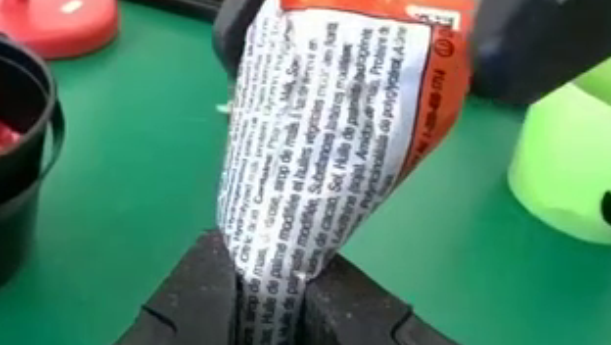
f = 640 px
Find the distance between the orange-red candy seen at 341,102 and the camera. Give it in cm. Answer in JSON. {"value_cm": 8.2}
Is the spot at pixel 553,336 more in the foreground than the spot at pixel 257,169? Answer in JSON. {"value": false}
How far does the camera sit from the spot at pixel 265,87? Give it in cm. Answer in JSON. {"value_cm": 8.4}
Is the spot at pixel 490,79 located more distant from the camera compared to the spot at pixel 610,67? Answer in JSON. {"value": false}
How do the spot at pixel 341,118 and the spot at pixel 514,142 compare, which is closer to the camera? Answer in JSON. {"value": "spot at pixel 341,118"}
